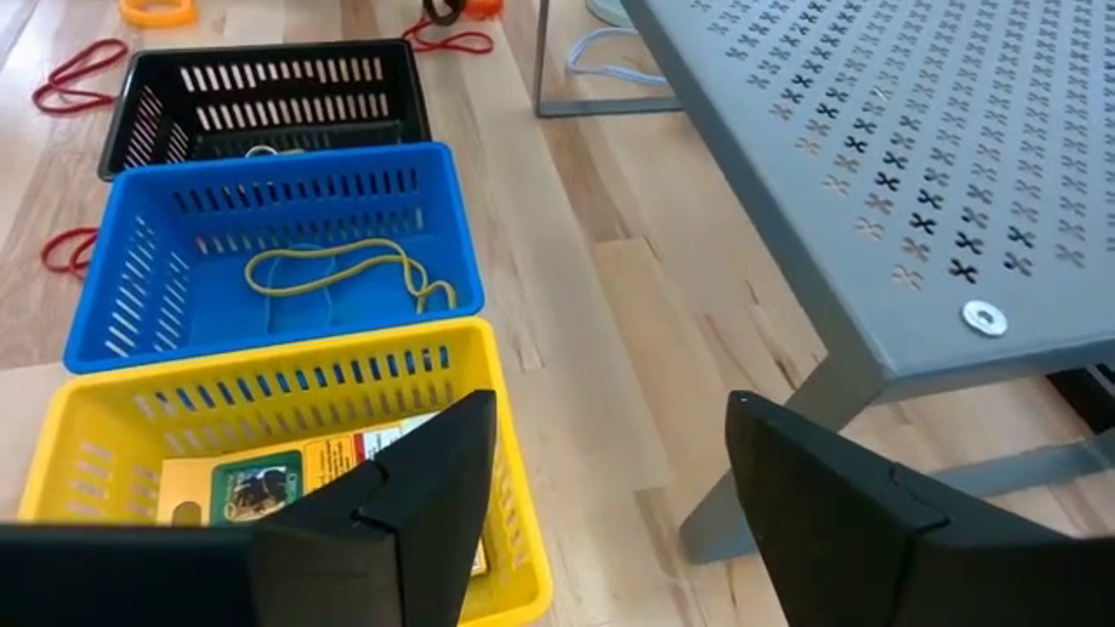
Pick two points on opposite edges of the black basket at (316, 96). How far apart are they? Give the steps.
Real size: about 5.7 cm
Edge pixels: (250, 48), (262, 144)
Size in pixels = sqrt((262 - 250)^2 + (144 - 48)^2) = 97 px
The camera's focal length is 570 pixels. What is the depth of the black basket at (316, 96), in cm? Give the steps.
Distance = focal length * real size / size in pixels = 570 * 5.7 / 97 = 33.5 cm
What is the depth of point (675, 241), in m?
0.348
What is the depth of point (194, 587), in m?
0.035
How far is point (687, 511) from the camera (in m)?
0.248
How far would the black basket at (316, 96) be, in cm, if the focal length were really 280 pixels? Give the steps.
Distance = focal length * real size / size in pixels = 280 * 5.7 / 97 = 16.5 cm
